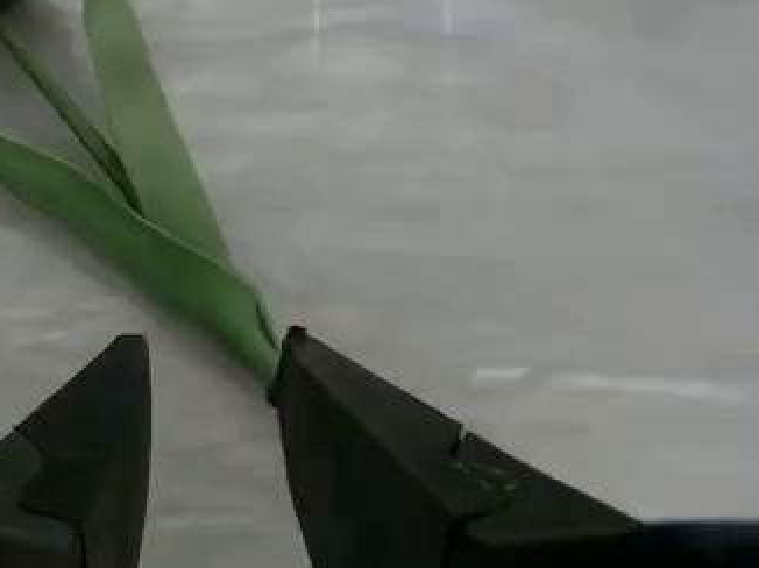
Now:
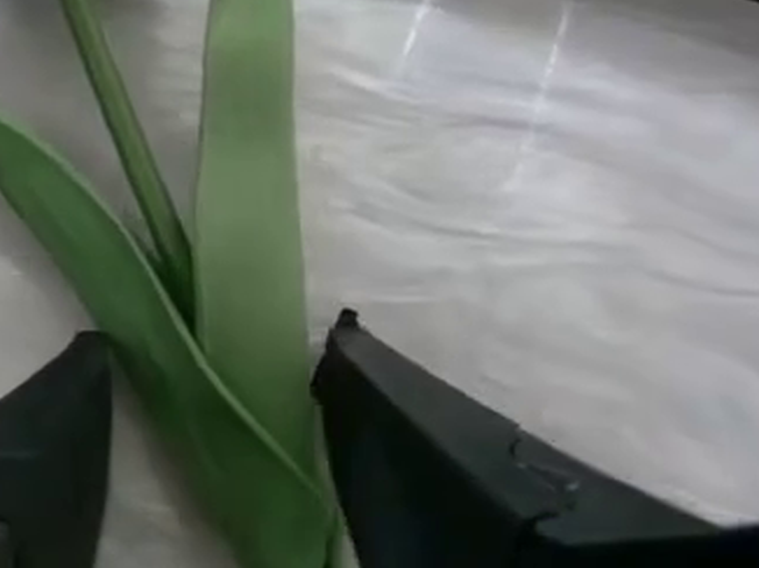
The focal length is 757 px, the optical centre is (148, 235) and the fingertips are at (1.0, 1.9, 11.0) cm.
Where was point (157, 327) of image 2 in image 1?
[126, 224]
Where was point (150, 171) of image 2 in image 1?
[96, 128]
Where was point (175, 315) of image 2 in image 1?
[131, 210]
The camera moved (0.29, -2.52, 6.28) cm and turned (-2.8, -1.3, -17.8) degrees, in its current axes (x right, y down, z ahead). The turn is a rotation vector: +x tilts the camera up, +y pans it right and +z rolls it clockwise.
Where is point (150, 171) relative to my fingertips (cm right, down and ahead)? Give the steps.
Match in image 1: (96, 128)
Lens distortion: small
With the camera's turn undone = (96, 128) rotated by (2.8, 1.3, 17.8) degrees = (154, 82)
Disparity in y = 82 − 171 = -89 px
Pixels from centre = 82 − 235 = -153 px
Depth = (focal length × move down − pixels from centre × move ahead) / disparity = (757 × (-2.52) − (-153) × 6.28) / (-89) = (-1907.64 − (-960.84)) / (-89) = -946.8 / (-89) = 10.6 cm
Right of the camera = (x − centre x) × depth / focal length = (150 − 148) × 10.6 / 757 = 0.0 cm
Down from the camera = (y − centre y) × depth / focal length = (171 − 235) × 10.6 / 757 = -0.9 cm
From the fingertips = (right, down, depth) − fingertips = (0.0, -0.9, 10.6) − (1.0, 1.9, 11.0) = (-1.0, -2.8, -0.4) cm
Would the fingertips close on that exact spot? no
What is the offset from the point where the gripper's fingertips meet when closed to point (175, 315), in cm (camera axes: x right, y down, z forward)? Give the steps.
Match in image 1: (131, 210)
Lens distortion: small
With the camera's turn undone = (131, 210) rotated by (2.8, 1.3, 17.8) degrees = (162, 172)
Disparity in y = 172 − 315 = -143 px
Pixels from centre = 172 − 235 = -63 px
Depth = (focal length × move down − pixels from centre × move ahead) / disparity = (757 × (-2.52) − (-63) × 6.28) / (-143) = (-1907.64 − (-395.64)) / (-143) = -1512 / (-143) = 10.6 cm
Right of the camera = (x − centre x) × depth / focal length = (175 − 148) × 10.6 / 757 = 0.4 cm
Down from the camera = (y − centre y) × depth / focal length = (315 − 235) × 10.6 / 757 = 1.1 cm
From the fingertips = (right, down, depth) − fingertips = (0.4, 1.1, 10.6) − (1.0, 1.9, 11.0) = (-0.6, -0.8, -0.4) cm
Would the fingertips close on that exact spot? yes
